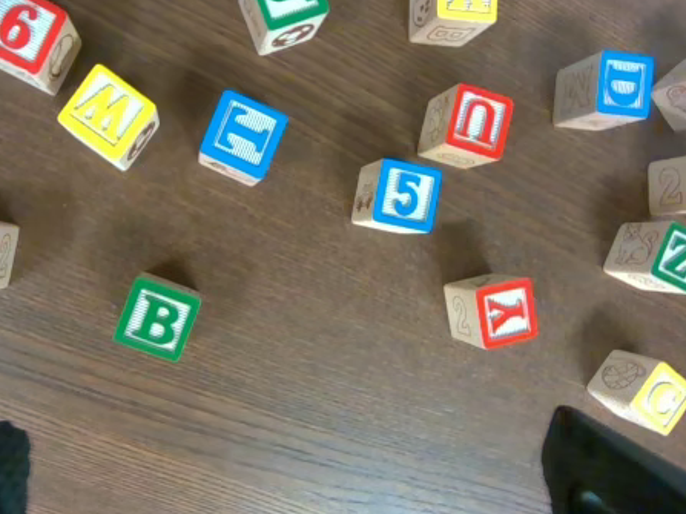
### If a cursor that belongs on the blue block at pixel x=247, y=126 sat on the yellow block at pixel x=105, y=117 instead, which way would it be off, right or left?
Left

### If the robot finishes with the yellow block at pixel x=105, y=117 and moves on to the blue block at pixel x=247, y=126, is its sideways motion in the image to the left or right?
Right

